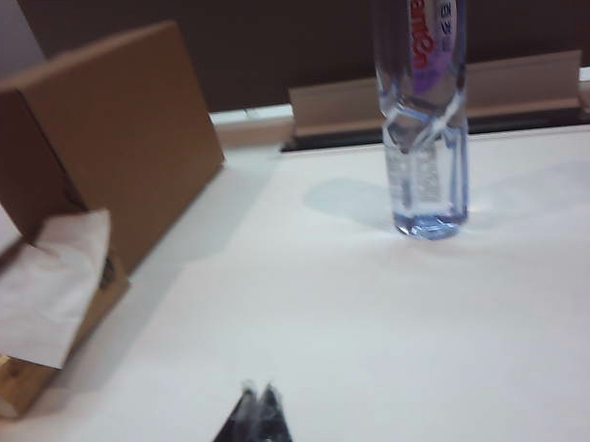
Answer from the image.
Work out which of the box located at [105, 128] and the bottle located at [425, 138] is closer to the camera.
bottle
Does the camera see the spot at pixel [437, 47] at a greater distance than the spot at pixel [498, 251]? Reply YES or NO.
NO.
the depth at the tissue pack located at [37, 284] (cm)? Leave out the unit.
30.8
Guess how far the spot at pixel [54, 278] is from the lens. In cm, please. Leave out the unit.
31.6
